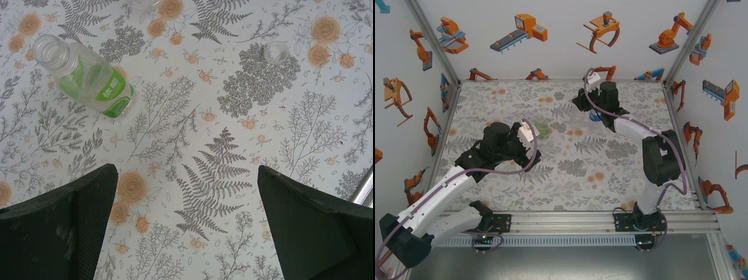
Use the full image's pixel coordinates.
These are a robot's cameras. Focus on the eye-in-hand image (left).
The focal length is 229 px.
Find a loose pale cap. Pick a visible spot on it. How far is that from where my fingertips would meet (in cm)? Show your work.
Where the fingertips would meet: at (186, 169), depth ~ 14.9 cm
Loose pale cap: at (275, 52), depth ~ 33.6 cm
Forward = object depth - fingertip depth = 33.6 - 14.9 = 18.7 cm
Right of the fingertips ~ 13.4 cm
Down from the fingertips ~ -15.0 cm
Total distance = sqrt(forward**2 + right**2 + down**2) = sqrt(18.7**2 + 13.4**2 + (-15.0)**2) = 27.5 cm
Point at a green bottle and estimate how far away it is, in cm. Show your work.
Pixel: (88, 78)
Edges: (67, 95), (95, 53)
Apparent size = sqrt((95 - 67)**2 + (95 - 53)**2) = 50 px
Physical size ~ 5.6 cm
Distance from the camera = focal length * physical size / apparent size = 229 * 5.6 / 50 = 25.6 cm
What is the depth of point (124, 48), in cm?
36.9
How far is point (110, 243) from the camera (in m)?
0.33
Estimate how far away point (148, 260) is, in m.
0.32
